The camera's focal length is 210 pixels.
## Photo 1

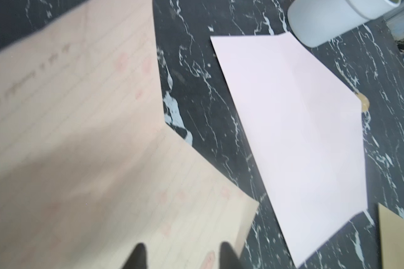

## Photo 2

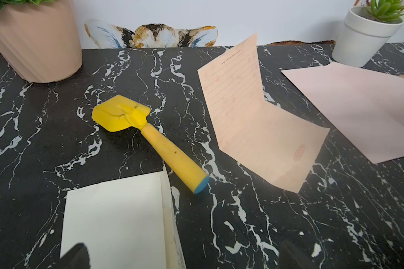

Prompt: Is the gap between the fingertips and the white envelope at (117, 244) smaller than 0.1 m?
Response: No

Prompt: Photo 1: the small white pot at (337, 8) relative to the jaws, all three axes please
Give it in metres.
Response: Right by 0.172 m, then up by 0.101 m, then forward by 0.206 m

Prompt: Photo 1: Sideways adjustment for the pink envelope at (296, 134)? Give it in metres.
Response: Right by 0.122 m

